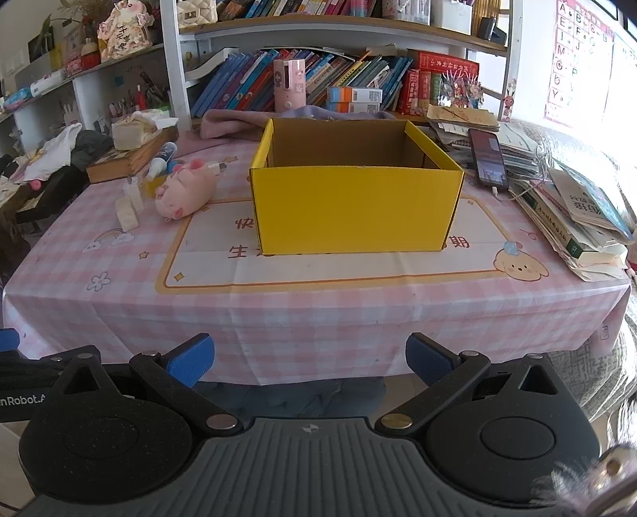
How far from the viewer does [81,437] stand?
0.040 metres

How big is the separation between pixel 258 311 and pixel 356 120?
352 mm

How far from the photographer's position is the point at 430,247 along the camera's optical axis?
1.220ft

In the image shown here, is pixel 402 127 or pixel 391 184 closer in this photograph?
pixel 391 184

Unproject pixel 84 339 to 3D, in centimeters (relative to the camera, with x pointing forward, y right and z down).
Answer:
(37.8, -36.7, 12.2)

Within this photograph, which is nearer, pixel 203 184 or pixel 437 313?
pixel 437 313

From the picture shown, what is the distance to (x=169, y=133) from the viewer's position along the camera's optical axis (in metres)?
0.757

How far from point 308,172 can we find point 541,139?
1066mm

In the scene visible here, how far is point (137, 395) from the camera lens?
7.4 cm

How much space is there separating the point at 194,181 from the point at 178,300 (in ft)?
0.644

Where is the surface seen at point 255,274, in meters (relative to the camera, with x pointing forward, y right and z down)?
(0.351, -0.062, 0.012)

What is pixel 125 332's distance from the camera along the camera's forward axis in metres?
0.352

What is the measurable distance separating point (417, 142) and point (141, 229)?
0.461 meters

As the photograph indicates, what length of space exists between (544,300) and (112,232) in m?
0.682

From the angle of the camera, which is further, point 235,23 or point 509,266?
point 235,23

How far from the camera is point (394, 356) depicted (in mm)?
383

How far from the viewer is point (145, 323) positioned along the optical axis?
0.334 m

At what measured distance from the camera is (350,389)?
2.984 ft

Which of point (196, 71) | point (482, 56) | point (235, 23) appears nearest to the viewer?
point (235, 23)

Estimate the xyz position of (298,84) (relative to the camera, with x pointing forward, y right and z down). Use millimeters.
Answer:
(675, -24, -469)

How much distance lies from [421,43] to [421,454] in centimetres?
112.2

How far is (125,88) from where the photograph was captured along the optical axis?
0.852 meters

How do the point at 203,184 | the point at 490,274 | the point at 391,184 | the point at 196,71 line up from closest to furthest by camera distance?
the point at 391,184 → the point at 490,274 → the point at 203,184 → the point at 196,71
